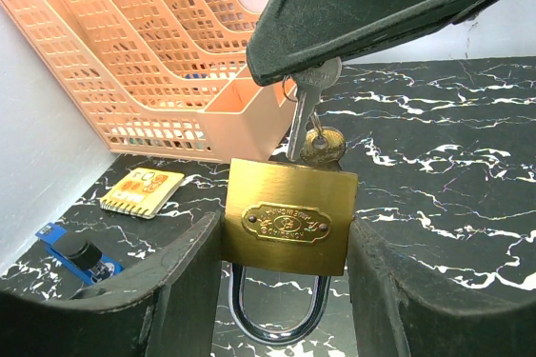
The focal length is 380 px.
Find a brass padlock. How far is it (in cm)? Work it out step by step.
Position in the image: (288, 217)
Edge pixels: (225, 209), (348, 226)
Apparent size = √((348 - 225)² + (226 - 209)²) = 124 px
True size ≈ 4.5 cm
Distance = focal length · true size / apparent size = 380 · 4.5 / 124 = 13.8 cm
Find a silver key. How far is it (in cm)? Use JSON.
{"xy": [311, 81], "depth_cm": 13.5}
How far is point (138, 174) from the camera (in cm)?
55.8
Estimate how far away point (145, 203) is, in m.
0.498
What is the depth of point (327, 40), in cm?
12.5
